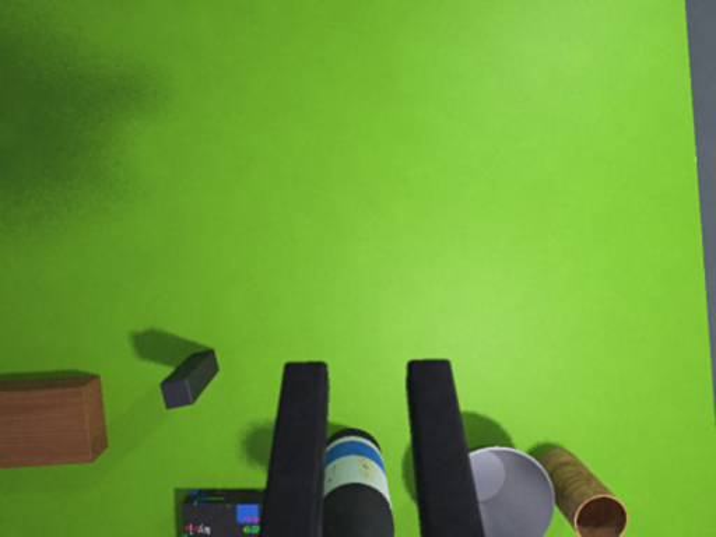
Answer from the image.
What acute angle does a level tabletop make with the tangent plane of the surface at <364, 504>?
approximately 66 degrees

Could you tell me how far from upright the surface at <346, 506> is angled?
approximately 25 degrees

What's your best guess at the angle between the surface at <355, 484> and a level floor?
approximately 90 degrees

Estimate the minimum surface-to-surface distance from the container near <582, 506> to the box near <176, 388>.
approximately 27 cm

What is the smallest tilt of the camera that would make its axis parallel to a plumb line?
approximately 7 degrees

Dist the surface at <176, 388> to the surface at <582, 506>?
approximately 32 cm

